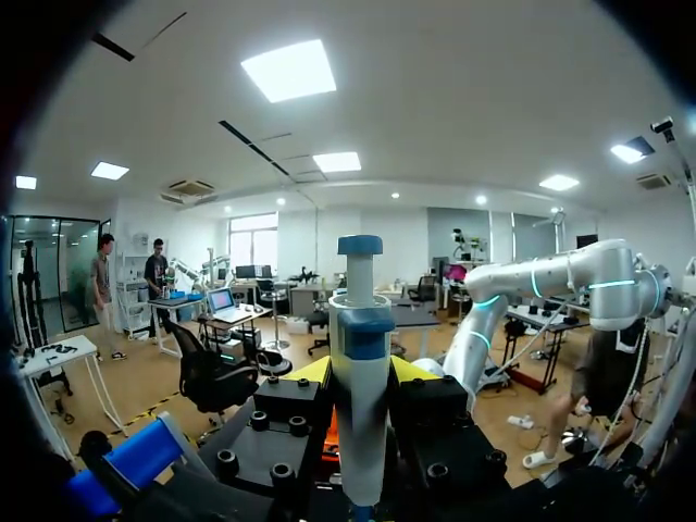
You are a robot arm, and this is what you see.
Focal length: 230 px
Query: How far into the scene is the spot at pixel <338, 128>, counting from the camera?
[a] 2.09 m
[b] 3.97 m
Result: [a] 2.09 m
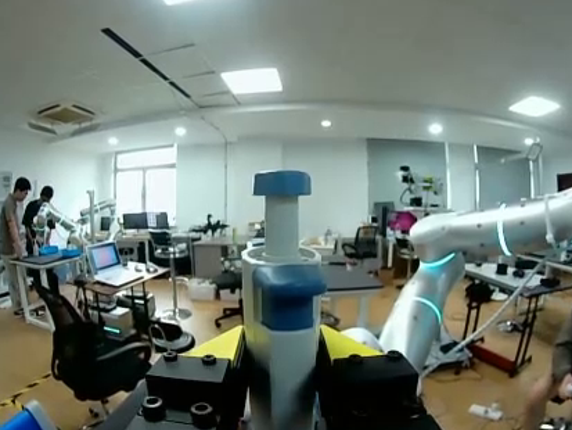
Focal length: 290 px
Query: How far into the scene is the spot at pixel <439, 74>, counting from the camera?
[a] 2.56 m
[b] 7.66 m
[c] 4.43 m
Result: [a] 2.56 m
